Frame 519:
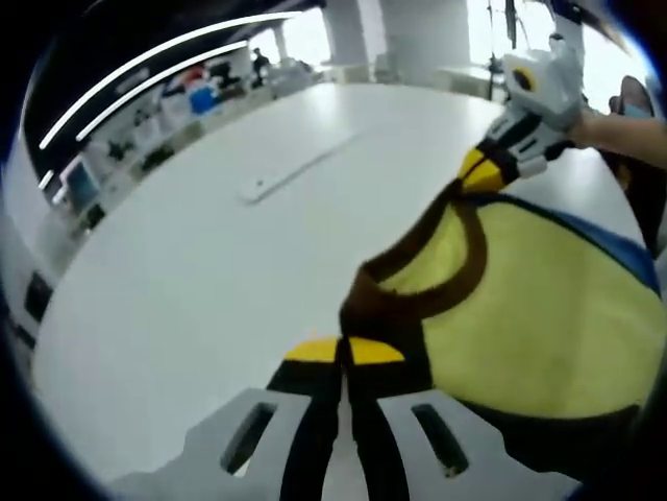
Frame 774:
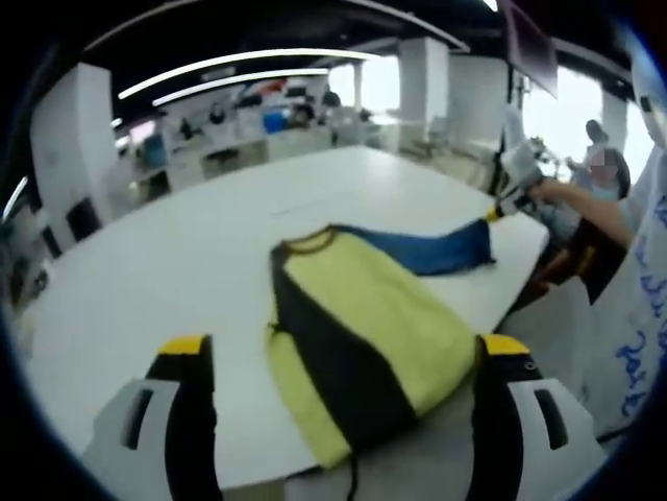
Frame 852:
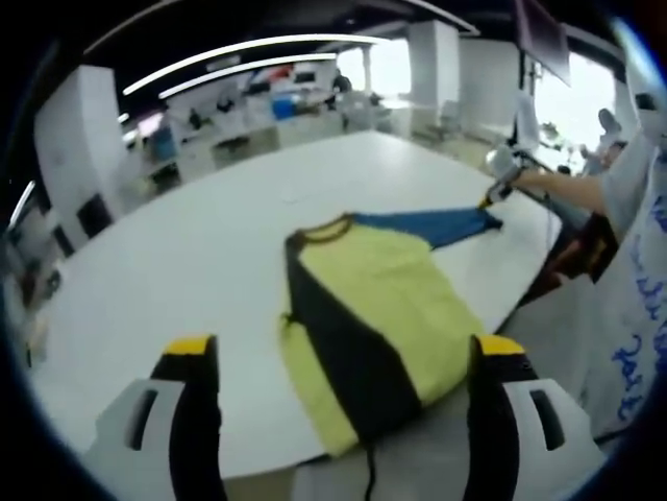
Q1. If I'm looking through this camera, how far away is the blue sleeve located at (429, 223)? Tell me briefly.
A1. Looks like 0.499 m.

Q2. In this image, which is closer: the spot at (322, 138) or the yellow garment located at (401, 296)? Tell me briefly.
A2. That would be the yellow garment located at (401, 296).

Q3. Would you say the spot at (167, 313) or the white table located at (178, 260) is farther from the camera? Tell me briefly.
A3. The white table located at (178, 260) is further.

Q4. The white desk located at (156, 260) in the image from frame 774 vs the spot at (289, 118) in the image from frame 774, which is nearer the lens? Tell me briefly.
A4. I'd say the white desk located at (156, 260) in the image from frame 774.

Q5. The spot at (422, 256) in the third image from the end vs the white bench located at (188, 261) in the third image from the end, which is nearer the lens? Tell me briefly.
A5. It's the spot at (422, 256) in the third image from the end.

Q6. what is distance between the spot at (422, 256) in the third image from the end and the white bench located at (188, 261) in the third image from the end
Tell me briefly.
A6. Approximately 0.225 m.

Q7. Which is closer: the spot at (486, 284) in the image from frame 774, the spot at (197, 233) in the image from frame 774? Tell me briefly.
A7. The spot at (486, 284) in the image from frame 774 is closer to the camera.

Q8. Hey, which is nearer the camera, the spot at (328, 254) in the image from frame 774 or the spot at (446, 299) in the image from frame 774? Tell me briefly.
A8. I'd say the spot at (446, 299) in the image from frame 774.

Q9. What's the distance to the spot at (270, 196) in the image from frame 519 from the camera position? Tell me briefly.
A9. I'd say 0.243 m.

